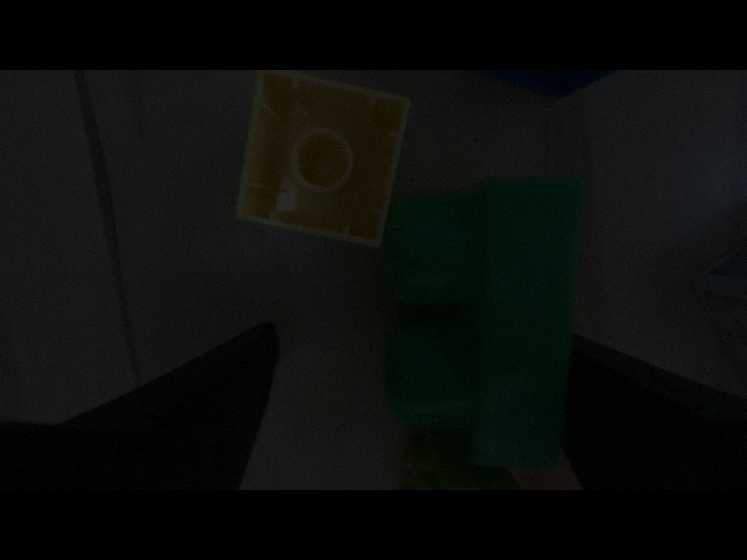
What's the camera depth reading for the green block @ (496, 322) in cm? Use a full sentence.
The green block @ (496, 322) has a depth from the camera of 7.7 centimeters.
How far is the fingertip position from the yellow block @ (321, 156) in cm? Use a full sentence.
The separation between the fingertips and the yellow block @ (321, 156) measures 5.6 centimeters.
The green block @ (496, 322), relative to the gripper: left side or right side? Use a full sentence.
Relative to the gripper, the green block @ (496, 322) is on the right.
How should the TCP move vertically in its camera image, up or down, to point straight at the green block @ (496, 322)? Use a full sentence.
To aim directly at the green block @ (496, 322), the end effector must shift, in its own camera frame, up.
